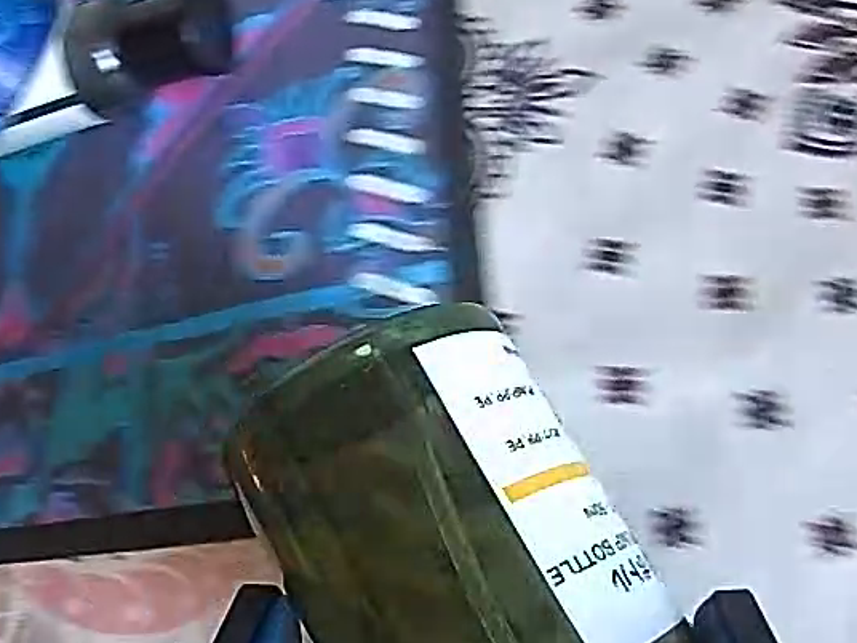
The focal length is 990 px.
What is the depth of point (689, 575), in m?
0.137
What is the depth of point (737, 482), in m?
0.139
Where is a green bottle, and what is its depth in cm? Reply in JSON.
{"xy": [482, 603], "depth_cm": 10.4}
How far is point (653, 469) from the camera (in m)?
0.143
